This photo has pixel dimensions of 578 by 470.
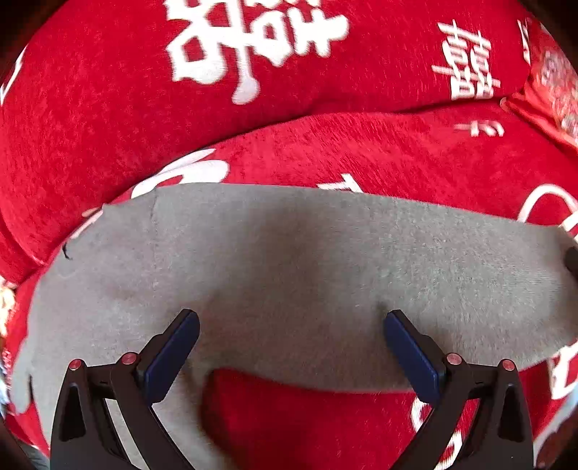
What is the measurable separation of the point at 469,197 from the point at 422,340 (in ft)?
0.629

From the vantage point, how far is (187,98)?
16.2 centimetres

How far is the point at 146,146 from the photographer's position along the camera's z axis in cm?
18.7

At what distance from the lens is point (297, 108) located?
208 mm

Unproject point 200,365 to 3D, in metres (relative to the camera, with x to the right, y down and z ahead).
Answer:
(-0.061, 0.080, 0.126)

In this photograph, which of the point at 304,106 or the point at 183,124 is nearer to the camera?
the point at 183,124

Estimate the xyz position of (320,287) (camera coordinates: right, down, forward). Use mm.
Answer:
(19, 26, 141)

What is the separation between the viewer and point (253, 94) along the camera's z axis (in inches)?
7.14

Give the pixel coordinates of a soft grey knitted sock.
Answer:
(289, 260)

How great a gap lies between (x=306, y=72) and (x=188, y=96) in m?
0.117

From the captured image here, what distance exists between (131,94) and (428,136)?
1.104ft

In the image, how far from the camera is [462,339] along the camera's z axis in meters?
0.097

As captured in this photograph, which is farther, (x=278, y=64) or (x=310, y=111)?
(x=310, y=111)

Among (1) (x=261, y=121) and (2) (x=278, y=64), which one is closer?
(2) (x=278, y=64)

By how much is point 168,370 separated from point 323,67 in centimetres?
26.4

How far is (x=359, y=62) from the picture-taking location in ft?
0.553

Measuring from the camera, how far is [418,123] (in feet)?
0.734

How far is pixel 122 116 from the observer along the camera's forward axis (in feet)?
0.480
